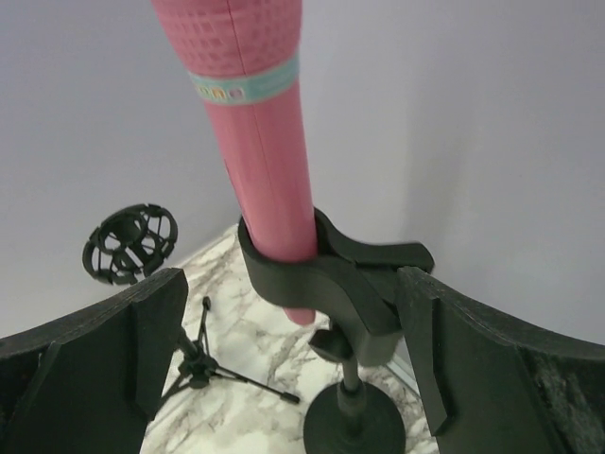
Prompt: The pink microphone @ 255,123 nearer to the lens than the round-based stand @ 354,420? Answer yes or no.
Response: yes

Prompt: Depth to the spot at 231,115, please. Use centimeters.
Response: 12.1 cm

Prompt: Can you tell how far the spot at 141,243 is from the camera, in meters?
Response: 0.368 m

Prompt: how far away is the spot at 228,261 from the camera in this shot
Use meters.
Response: 0.586 m

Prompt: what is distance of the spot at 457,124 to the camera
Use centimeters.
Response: 23.3 cm

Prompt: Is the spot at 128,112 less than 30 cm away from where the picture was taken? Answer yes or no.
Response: no

